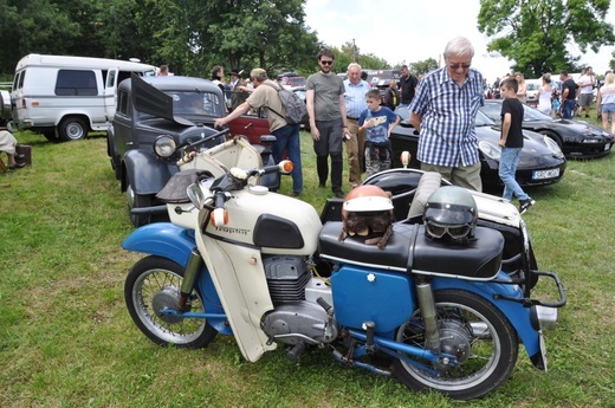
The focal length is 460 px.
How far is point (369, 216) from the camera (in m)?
2.361
